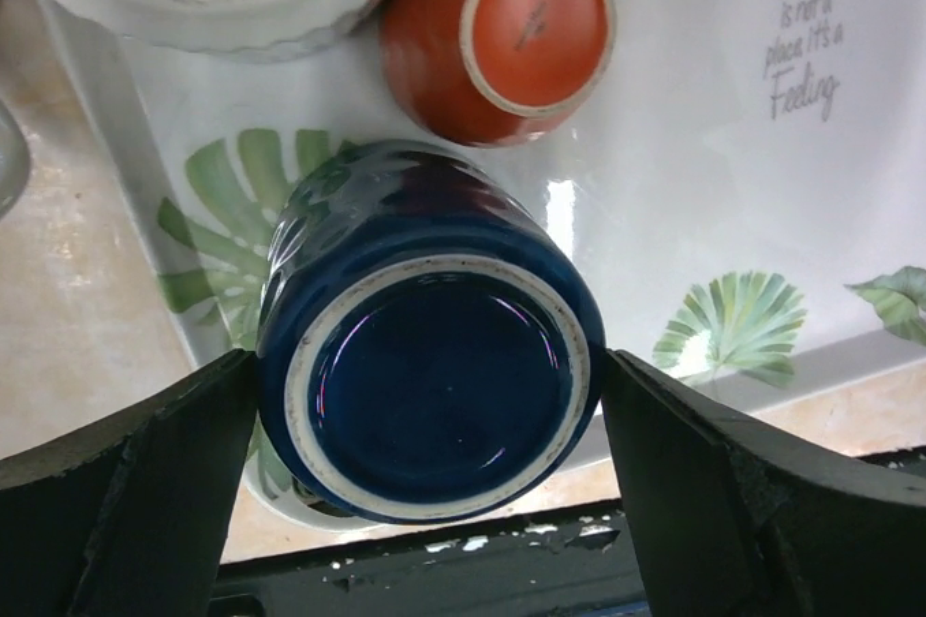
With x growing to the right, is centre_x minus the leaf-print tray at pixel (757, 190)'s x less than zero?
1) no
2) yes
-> 2
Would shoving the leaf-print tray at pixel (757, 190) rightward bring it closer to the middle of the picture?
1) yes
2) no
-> 2
